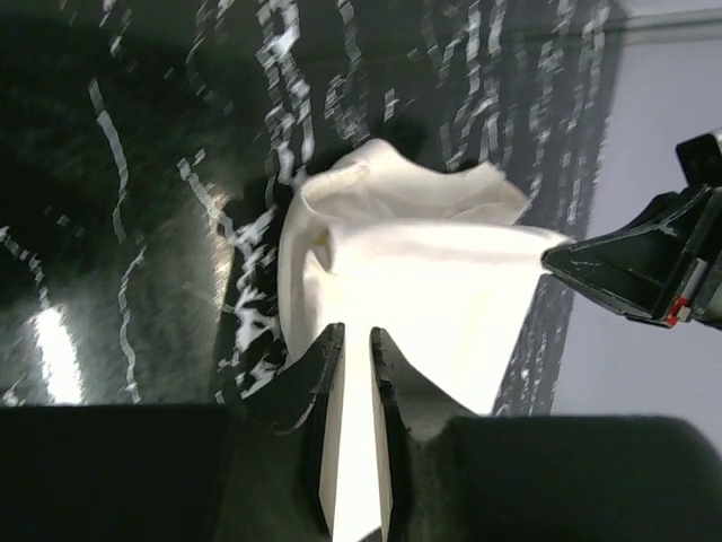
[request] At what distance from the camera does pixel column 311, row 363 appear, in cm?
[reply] 10 cm
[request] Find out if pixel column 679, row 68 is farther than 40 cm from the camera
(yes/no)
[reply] yes
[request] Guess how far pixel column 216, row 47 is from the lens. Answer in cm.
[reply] 17 cm
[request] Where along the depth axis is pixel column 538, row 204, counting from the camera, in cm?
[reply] 48 cm
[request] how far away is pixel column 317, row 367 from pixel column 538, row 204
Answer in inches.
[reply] 17 in
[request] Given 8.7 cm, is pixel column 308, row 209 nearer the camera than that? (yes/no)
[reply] no
